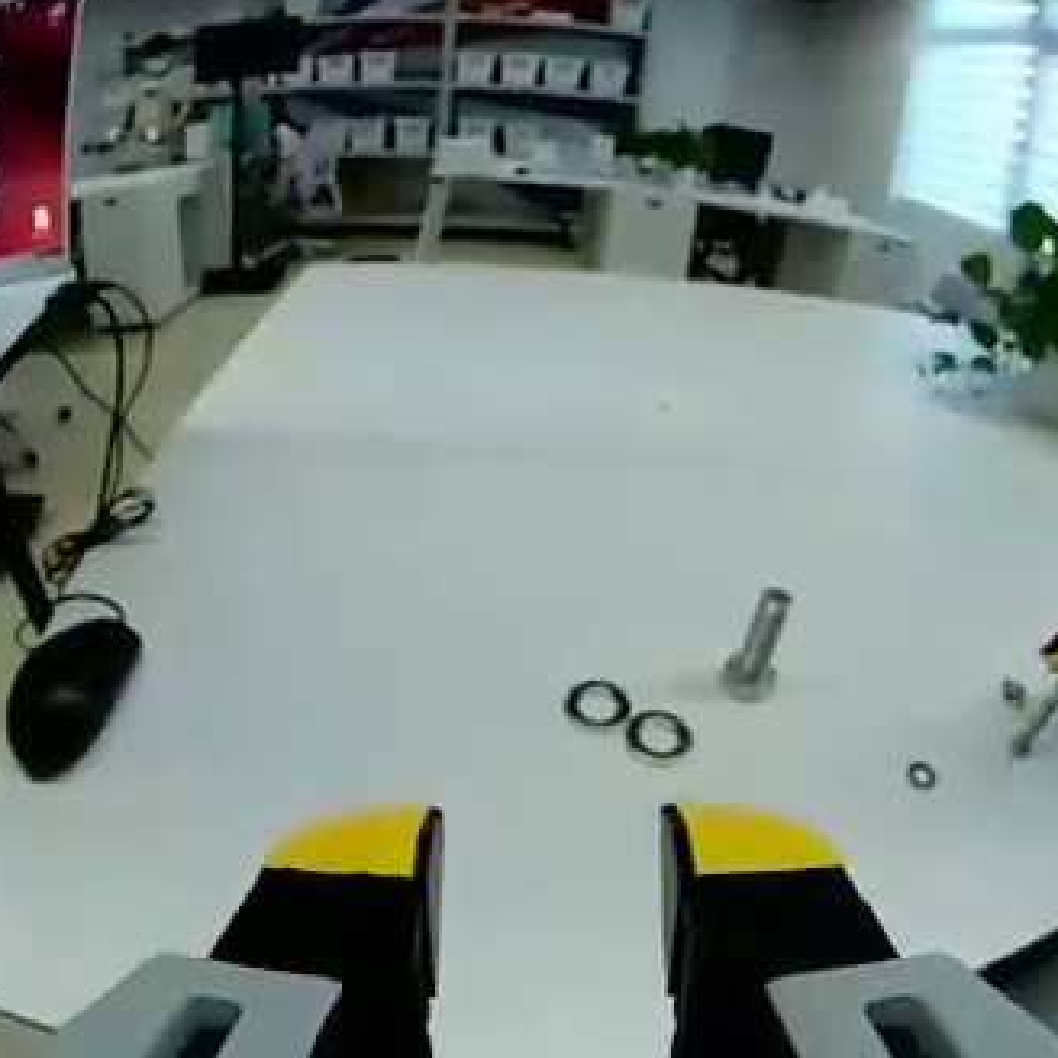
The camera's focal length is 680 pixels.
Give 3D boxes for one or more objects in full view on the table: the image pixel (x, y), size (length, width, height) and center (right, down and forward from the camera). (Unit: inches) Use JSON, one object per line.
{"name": "black computer mouse", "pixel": [62, 695], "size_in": [4.1, 2.2, 1.3], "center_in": [-10.1, 3.7, 12.3]}
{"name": "metal bolt", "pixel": [749, 675], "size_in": [1.2, 0.6, 2.6], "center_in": [5.1, 2.8, 14.4]}

